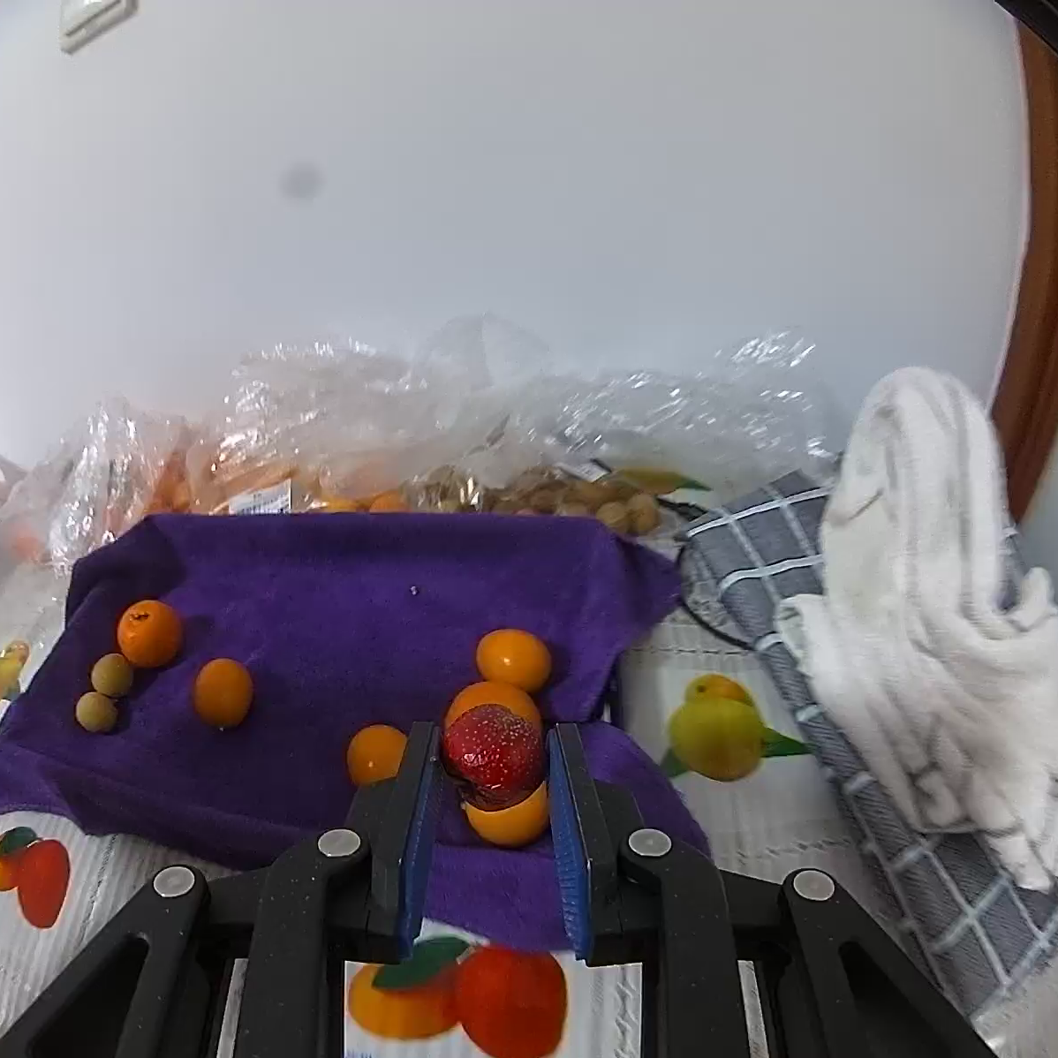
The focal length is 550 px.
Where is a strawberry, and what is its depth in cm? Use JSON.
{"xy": [490, 747], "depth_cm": 11.3}
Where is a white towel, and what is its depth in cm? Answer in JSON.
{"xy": [956, 695], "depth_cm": 16.9}
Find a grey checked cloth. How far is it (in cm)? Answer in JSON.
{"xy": [759, 555], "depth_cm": 28.1}
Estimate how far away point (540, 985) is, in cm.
16.8
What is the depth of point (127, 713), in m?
0.260
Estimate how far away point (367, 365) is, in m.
0.341
